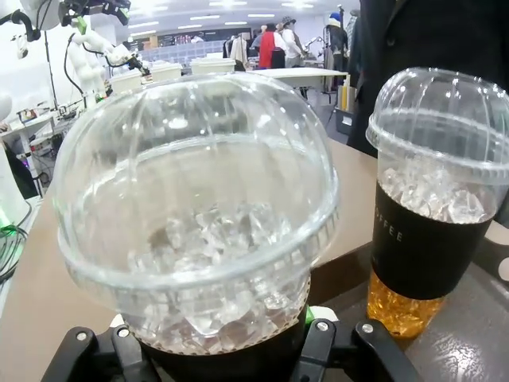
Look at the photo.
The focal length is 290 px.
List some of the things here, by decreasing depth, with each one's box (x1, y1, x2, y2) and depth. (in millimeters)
- red garment: [258, 32, 275, 68]; 5374 mm
- white table: [253, 68, 350, 89]; 2025 mm
- white table: [0, 112, 55, 196]; 1802 mm
- white storage bin: [150, 63, 182, 83]; 680 mm
- white storage bin: [110, 69, 142, 94]; 643 mm
- dark serving tray: [310, 240, 509, 382]; 162 mm

